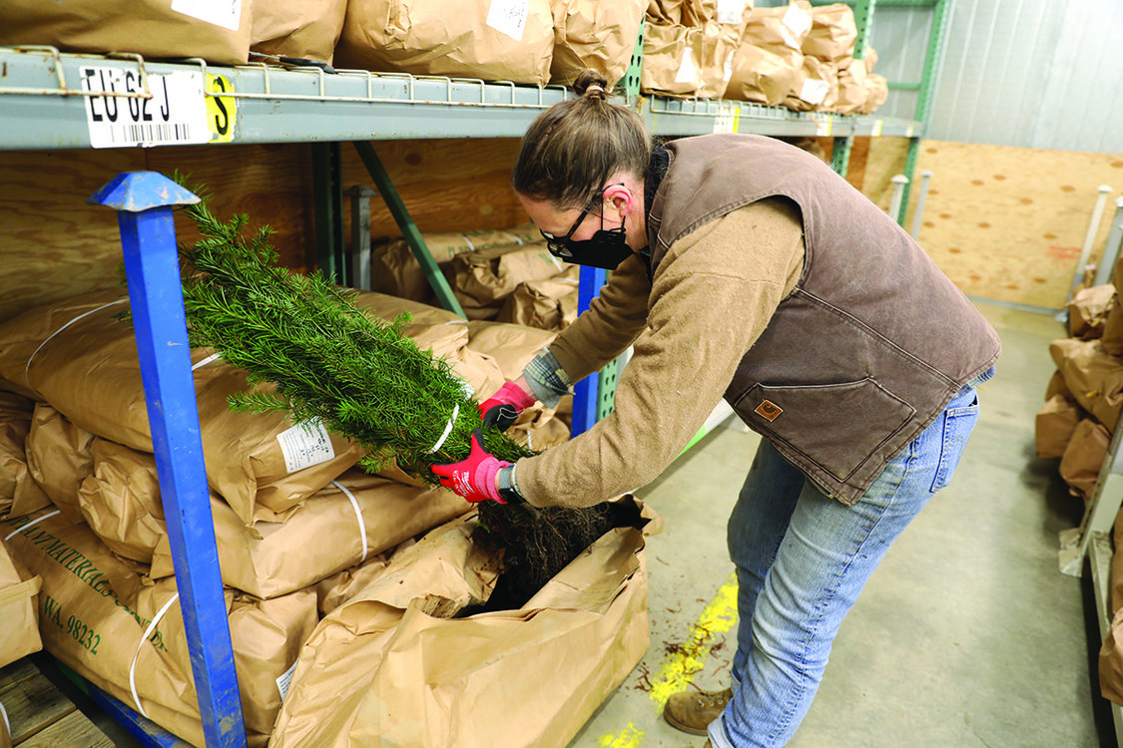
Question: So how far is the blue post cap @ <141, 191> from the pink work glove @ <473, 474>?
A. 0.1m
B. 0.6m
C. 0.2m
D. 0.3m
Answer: B.

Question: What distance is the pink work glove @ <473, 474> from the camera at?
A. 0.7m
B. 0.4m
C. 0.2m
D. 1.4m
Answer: D.

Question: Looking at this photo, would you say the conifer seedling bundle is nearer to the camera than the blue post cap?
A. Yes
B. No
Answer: B.

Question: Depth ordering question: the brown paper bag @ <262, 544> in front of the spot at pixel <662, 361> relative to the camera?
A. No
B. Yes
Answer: A.

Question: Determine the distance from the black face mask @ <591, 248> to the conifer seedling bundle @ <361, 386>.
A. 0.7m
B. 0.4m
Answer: B.

